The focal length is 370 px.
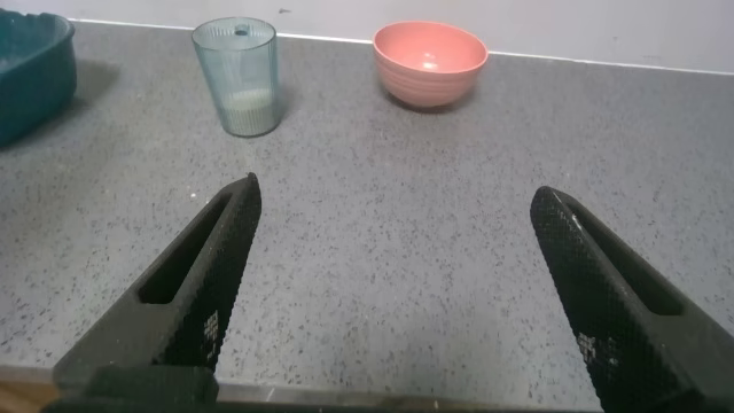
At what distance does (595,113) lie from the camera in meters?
0.517

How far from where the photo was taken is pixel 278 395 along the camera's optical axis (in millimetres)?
250

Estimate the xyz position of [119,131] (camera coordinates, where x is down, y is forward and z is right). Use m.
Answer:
(-0.094, 0.436, -0.289)

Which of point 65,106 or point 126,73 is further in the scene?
point 126,73

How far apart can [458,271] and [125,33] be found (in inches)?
25.96

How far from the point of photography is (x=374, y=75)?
1.822 feet

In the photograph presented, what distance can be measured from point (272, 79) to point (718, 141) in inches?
22.59

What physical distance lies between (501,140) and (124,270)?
0.423m

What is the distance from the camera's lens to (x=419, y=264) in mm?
328

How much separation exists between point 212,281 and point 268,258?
24.8cm

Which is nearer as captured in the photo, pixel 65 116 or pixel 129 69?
pixel 65 116

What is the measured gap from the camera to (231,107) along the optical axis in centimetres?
40.4

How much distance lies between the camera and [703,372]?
0.062 meters

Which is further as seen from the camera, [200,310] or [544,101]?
[544,101]

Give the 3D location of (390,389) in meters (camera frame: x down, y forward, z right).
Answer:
(0.123, 0.256, 0.018)

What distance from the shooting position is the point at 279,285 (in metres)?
0.307

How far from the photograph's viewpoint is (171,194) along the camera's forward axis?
37.1 centimetres

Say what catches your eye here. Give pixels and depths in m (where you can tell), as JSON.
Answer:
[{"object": "pink bowl", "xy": [430, 62]}, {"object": "cup", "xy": [236, 76], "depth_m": 0.375}]
